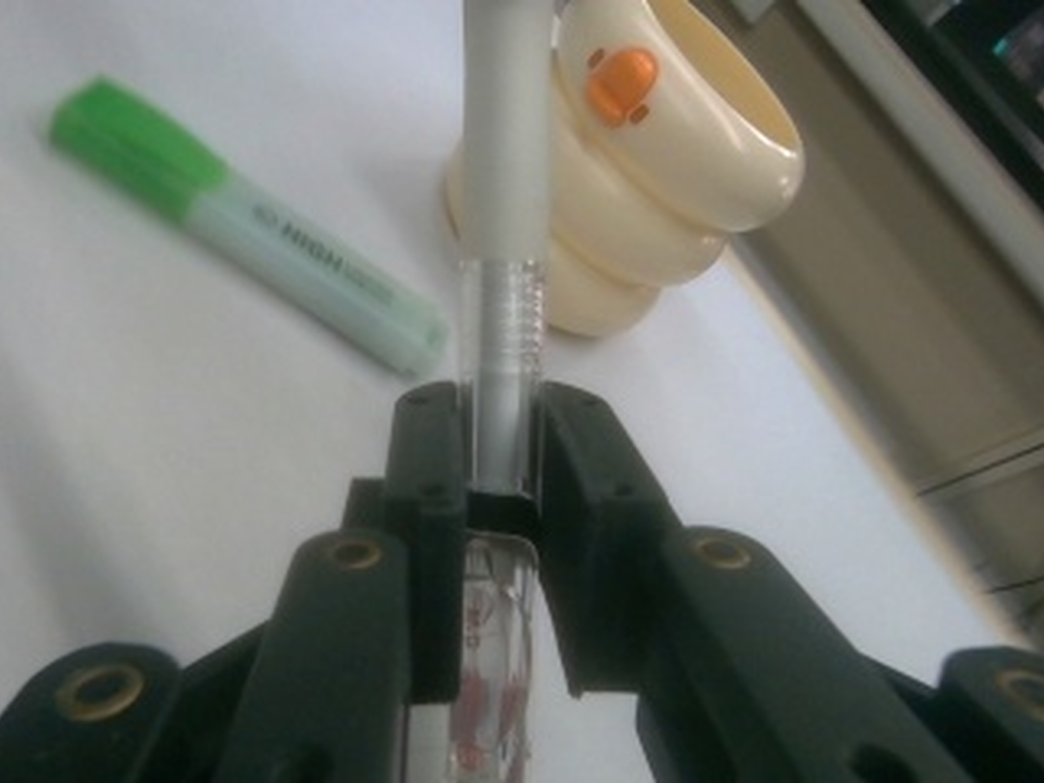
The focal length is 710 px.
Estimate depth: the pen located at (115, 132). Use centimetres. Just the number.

18.4

